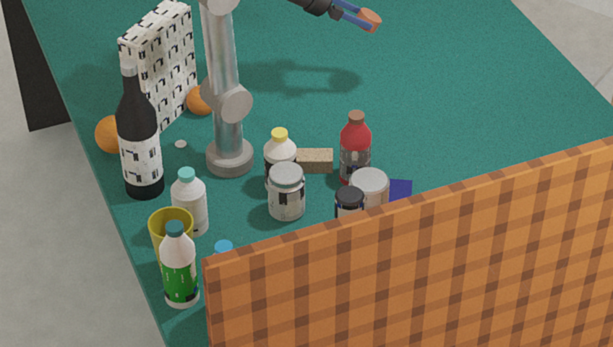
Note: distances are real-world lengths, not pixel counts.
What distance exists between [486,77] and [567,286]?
86.6cm

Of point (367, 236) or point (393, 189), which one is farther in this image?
point (393, 189)

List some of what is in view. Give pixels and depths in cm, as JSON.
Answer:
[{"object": "box", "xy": [315, 160], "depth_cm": 228.1}]

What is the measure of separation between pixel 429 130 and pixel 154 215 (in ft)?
2.11

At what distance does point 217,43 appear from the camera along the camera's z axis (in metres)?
2.08

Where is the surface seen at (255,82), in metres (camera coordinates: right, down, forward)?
(-0.110, -0.196, 2.514)

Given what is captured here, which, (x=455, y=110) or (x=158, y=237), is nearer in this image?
(x=158, y=237)

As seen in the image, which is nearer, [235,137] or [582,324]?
[582,324]

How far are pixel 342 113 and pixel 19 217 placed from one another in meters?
1.27

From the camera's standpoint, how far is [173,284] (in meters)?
2.00

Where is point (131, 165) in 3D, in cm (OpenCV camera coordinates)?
(-32.7, -1.4, 218.6)

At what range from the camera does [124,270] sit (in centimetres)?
315.9

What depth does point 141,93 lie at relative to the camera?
211.0 cm

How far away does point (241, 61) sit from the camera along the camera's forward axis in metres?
2.57

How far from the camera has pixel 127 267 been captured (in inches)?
124.67

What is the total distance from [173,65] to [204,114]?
134 mm

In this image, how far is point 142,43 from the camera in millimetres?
2226

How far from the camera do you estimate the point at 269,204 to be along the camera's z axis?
7.206 ft
